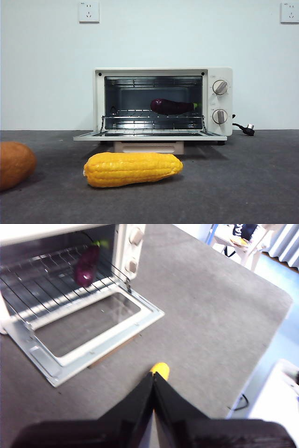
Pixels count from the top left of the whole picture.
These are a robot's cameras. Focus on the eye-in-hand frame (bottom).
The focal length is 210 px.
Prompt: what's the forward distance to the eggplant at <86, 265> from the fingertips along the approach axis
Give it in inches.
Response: 14.8 inches.

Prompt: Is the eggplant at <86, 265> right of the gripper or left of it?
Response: Left.

